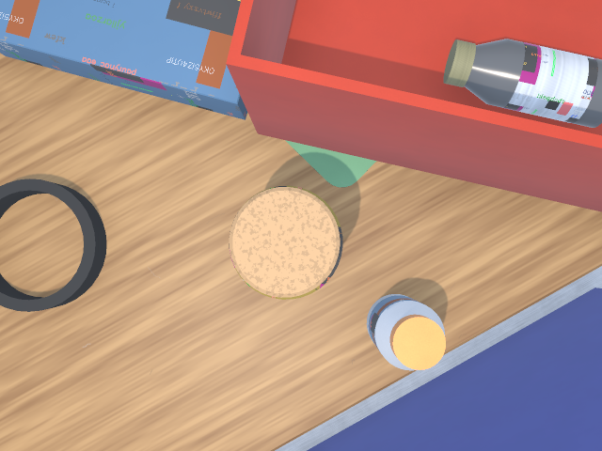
Operator: Estimate how far from the lens the jar at x=286, y=242 is.
1: 123.5 cm
2: 61.8 cm
3: 31.0 cm
4: 246.6 cm
Robot: 3: 31.0 cm
Operator: Need depth of the surface at x=276, y=402 from the camera.
1: 94.6 cm
2: 44.3 cm
Robot: 2: 44.3 cm
Operator: Along the viewing direction, how far away is the bottle at x=530, y=79?
1: 18.8 cm
2: 40.1 cm
Robot: 2: 40.1 cm
Operator: What's the as-the-crow-flies distance from the jar at x=286, y=242 to the bottle at x=530, y=79?
1: 43.4 cm
2: 21.0 cm
3: 90.0 cm
4: 186.6 cm
Robot: 2: 21.0 cm
Operator: Estimate the camera's range to the surface at x=313, y=1.
1: 31.8 cm
2: 22.5 cm
3: 45.0 cm
4: 63.6 cm
Robot: 3: 45.0 cm
